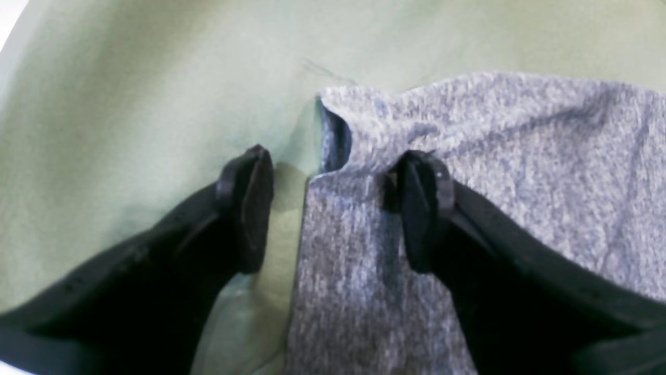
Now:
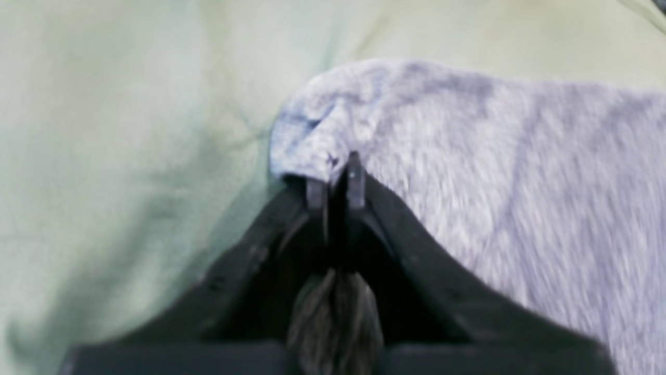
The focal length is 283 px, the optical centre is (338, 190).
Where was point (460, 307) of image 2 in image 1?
on the gripper
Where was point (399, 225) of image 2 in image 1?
on the gripper
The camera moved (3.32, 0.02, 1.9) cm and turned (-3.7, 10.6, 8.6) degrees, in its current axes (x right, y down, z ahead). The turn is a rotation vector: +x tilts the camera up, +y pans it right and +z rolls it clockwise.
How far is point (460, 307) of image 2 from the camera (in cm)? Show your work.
Same point in image 1: it moves with the camera, so can't triangulate
Estimated depth ≈ 5.3 cm
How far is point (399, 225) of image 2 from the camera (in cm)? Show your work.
Same point in image 1: it moves with the camera, so can't triangulate
Estimated depth ≈ 7.8 cm
